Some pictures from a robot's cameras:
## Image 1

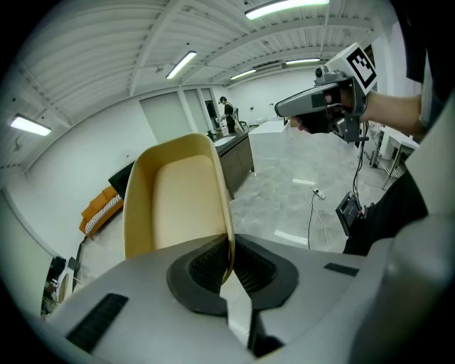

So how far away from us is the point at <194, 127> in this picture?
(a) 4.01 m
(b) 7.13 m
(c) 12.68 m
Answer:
a
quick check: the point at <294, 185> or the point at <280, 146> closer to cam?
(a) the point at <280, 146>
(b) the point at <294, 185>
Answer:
b
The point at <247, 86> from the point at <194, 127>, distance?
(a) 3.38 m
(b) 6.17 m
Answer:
a
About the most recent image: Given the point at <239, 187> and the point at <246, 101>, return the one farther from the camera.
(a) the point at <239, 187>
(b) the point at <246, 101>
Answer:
b
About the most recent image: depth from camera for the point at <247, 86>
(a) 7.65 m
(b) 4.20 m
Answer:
b
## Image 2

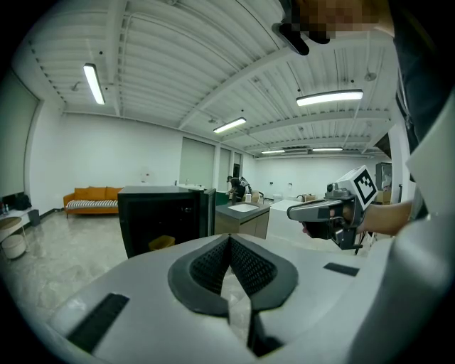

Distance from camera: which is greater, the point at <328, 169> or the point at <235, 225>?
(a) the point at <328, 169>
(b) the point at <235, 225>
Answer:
a
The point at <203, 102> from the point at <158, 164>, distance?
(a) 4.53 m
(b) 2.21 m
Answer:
b
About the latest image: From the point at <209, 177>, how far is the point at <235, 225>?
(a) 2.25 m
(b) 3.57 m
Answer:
b
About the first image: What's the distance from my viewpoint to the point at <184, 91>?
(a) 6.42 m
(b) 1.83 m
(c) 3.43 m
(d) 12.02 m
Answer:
c
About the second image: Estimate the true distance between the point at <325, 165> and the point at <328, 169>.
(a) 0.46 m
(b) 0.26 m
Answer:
b
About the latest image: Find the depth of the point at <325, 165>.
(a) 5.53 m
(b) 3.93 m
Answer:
b
